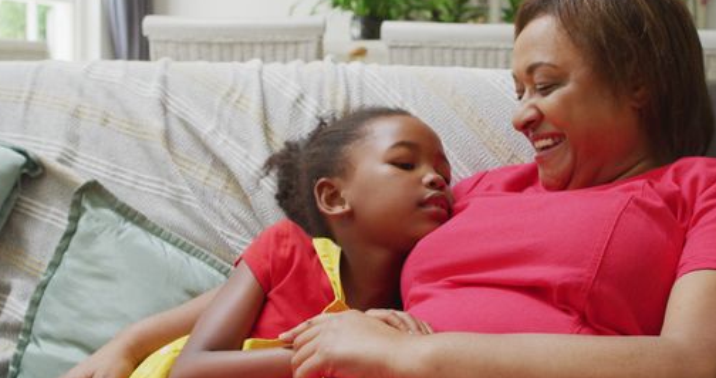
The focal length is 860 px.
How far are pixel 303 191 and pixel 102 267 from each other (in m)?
0.38

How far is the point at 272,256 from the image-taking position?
123 centimetres

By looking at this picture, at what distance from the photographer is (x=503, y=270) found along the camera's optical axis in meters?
1.03

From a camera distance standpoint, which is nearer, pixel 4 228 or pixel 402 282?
pixel 402 282

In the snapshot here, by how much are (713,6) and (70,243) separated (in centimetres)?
401

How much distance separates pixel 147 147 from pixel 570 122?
33.8 inches

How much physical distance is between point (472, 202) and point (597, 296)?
0.29m

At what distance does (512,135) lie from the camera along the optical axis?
62.0 inches

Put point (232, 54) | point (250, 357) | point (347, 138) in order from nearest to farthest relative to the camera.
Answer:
1. point (250, 357)
2. point (347, 138)
3. point (232, 54)

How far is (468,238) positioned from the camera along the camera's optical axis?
1091mm

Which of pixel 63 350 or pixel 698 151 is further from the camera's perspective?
pixel 63 350

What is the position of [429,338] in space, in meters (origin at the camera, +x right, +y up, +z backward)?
(0.08, -0.16, -0.92)

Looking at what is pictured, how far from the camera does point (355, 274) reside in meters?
1.28

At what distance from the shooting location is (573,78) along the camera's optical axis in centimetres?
110

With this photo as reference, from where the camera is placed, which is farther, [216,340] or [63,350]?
[63,350]

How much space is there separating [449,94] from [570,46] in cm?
56

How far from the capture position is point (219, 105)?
1.68m

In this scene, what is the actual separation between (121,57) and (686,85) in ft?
15.4

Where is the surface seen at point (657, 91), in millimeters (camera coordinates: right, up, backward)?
(385, 125, -1098)

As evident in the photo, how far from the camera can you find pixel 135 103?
1687mm

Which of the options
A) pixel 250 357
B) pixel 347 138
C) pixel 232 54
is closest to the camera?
pixel 250 357

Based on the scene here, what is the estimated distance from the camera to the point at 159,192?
159 centimetres

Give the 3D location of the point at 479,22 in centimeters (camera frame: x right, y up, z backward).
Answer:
(63, 87, -445)
